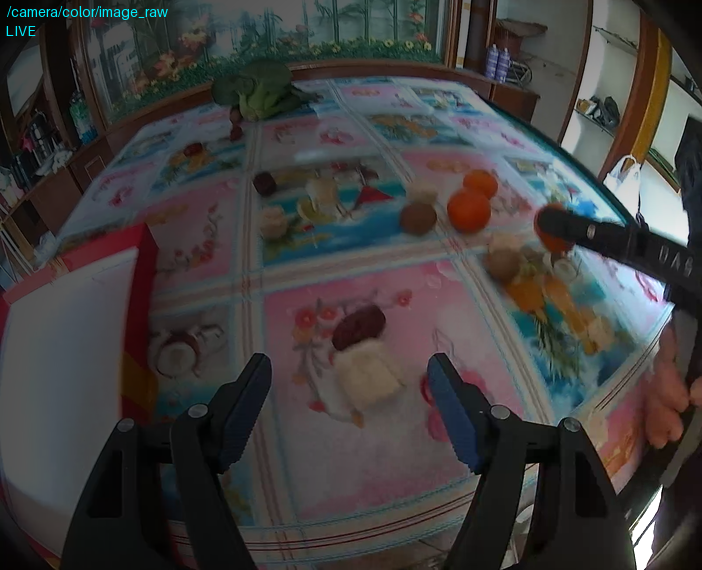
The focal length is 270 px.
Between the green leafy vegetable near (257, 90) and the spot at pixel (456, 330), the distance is 402 mm.
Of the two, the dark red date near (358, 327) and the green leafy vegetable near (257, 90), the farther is the green leafy vegetable.
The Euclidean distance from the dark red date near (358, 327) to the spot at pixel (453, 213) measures 111 mm.
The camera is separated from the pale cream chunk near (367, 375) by 119 mm.
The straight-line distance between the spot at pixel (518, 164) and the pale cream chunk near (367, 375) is 330 mm.
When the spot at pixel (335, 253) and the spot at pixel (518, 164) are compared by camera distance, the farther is the spot at pixel (518, 164).
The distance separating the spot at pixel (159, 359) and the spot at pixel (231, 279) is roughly 71 mm.
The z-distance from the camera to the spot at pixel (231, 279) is 164 mm.
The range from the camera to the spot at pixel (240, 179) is 233 mm.
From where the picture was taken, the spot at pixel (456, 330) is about 142 mm away.
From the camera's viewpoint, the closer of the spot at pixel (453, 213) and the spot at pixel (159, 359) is the spot at pixel (159, 359).
